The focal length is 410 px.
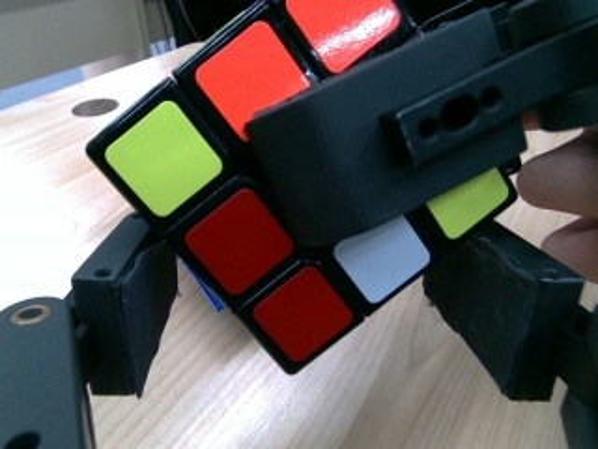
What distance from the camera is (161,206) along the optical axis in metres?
0.065

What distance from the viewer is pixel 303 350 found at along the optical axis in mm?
75

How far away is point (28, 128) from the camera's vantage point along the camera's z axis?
376 millimetres

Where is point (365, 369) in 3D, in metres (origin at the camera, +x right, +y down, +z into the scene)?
(0.030, 0.066, 0.187)

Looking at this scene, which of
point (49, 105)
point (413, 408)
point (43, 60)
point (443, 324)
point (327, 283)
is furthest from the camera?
point (43, 60)

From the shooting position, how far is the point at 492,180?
0.245ft

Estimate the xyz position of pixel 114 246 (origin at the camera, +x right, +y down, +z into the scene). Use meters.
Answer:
(-0.044, 0.005, 0.092)

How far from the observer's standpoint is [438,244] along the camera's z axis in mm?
75

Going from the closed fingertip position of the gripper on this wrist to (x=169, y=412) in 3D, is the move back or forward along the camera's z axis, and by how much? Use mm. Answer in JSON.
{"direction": "forward", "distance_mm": 53}

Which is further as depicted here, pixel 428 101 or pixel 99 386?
pixel 99 386

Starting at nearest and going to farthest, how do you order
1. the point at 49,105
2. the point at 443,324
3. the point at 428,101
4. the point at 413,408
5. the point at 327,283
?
the point at 428,101
the point at 327,283
the point at 413,408
the point at 443,324
the point at 49,105

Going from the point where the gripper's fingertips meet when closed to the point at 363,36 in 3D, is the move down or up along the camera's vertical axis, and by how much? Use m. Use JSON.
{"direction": "up", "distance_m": 0.037}

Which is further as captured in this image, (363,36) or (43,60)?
(43,60)

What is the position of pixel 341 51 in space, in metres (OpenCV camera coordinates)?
(0.006, -0.027, 0.064)

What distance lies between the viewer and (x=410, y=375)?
0.186 metres

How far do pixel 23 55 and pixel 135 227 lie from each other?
171.5cm

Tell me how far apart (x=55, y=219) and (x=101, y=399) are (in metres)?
0.150

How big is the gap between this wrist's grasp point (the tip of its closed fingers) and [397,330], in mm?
113

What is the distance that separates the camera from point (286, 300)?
7.2 centimetres

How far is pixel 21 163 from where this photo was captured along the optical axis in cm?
32.3

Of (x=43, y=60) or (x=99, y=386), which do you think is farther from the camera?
(x=43, y=60)

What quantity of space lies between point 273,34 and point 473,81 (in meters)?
0.030

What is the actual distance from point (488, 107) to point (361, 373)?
0.156 metres

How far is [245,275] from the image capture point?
0.231ft

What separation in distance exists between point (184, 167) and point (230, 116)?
0.43 inches

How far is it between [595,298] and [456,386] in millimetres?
101

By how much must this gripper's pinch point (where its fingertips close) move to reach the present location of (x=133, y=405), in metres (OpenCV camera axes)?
(-0.070, 0.070, 0.054)
